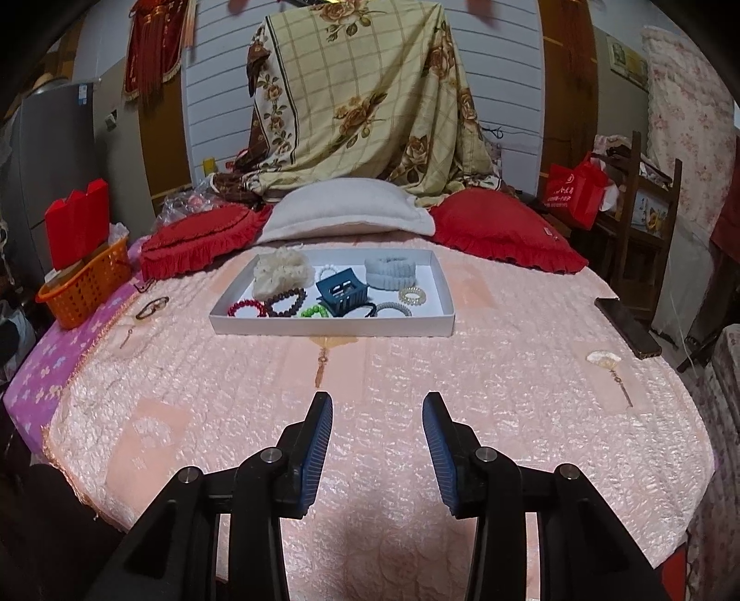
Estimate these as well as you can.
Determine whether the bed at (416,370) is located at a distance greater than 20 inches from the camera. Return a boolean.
false
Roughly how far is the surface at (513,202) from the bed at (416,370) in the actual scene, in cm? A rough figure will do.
54
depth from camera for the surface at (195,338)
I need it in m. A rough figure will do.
0.37
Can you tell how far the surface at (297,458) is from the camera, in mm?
76
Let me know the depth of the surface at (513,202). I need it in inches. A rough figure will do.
23
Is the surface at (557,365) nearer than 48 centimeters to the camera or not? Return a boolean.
true
